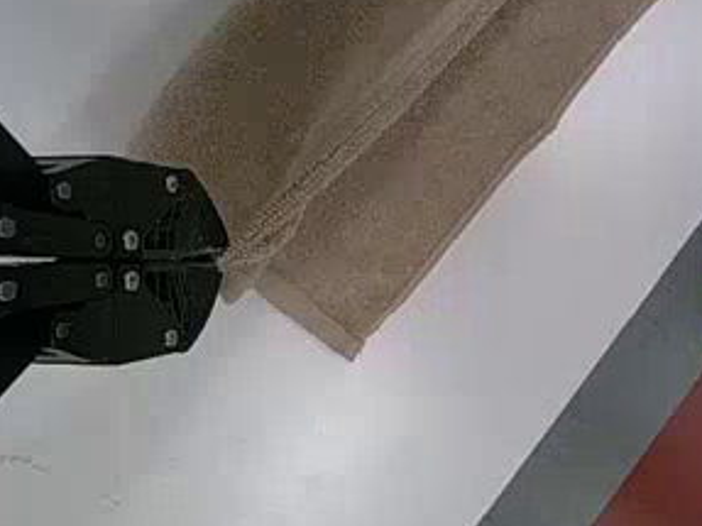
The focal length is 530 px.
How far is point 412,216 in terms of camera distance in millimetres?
323

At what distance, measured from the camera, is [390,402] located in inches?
14.20

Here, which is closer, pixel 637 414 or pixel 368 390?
pixel 368 390

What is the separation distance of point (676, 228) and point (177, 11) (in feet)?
1.28

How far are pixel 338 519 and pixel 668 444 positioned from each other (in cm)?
201.4

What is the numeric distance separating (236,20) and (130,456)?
24.1 centimetres

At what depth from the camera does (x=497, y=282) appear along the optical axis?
14.33 inches

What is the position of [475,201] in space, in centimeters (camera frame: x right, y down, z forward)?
(8.1, -3.9, 33.6)

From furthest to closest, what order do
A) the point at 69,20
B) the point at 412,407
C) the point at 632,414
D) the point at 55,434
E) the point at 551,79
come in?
the point at 632,414
the point at 412,407
the point at 551,79
the point at 55,434
the point at 69,20

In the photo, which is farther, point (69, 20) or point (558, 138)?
point (558, 138)

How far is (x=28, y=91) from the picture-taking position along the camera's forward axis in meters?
0.25

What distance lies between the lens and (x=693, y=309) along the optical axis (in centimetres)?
173.0

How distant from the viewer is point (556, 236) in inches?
14.57

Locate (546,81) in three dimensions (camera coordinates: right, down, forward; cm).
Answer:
(12.6, -11.6, 32.9)

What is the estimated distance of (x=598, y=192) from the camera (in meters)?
0.37

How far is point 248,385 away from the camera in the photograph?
323 mm

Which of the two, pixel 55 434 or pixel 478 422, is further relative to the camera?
pixel 478 422

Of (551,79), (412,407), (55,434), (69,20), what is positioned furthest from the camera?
(412,407)

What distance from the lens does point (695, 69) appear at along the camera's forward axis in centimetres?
37.3

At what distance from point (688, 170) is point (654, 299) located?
4.797 ft

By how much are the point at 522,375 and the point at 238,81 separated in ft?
0.94

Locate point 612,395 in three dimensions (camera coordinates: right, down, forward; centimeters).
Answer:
(88.3, 44.6, 171.0)

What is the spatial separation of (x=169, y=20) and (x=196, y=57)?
20 mm
